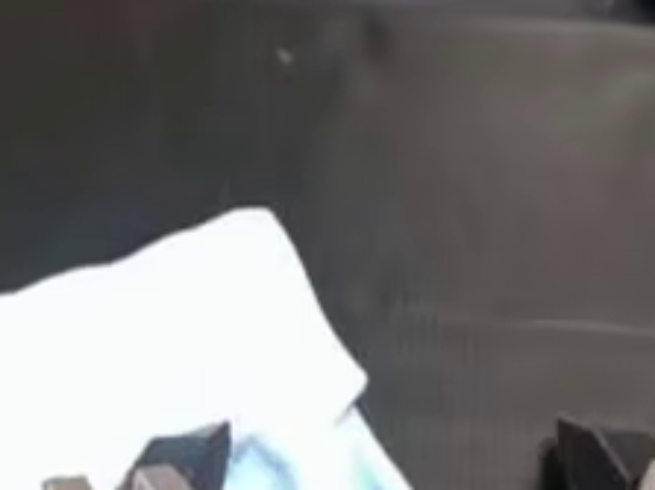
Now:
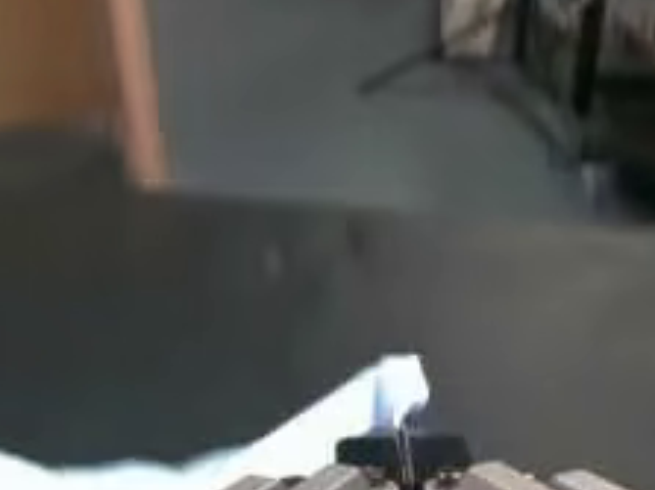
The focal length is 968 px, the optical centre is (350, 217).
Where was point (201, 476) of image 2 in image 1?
[205, 278]
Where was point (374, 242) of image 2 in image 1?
[389, 36]
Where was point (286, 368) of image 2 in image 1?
[294, 168]
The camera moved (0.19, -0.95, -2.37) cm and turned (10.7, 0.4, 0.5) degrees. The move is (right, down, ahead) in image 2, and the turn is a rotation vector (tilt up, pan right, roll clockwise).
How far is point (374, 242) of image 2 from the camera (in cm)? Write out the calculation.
In image 1: (389, 36)
Lens distortion: small
With the camera's turn undone = (389, 36) rotated by (-10.7, -0.4, -0.5) degrees = (381, 219)
Parallax in y = 219 - 242 = -23 px
Pixels from centre = 219 - 217 = 2 px
Depth = (focal length * move down - pixels from centre * move ahead) / parallax = (968 * (-0.95) - 2 * (-2.37)) / (-23) = (-919.6 - (-4.74)) / (-23) = -914.86 / (-23) = 39.8 cm
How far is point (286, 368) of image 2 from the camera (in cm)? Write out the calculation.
In image 1: (294, 168)
Lens distortion: small
With the camera's turn undone = (294, 168) rotated by (-10.7, -0.4, -0.5) degrees = (287, 350)
Parallax in y = 350 - 368 = -18 px
Pixels from centre = 350 - 217 = 133 px
Depth = (focal length * move down - pixels from centre * move ahead) / parallax = (968 * (-0.95) - 133 * (-2.37)) / (-18) = (-919.6 - (-315.21)) / (-18) = -604.39 / (-18) = 33.6 cm
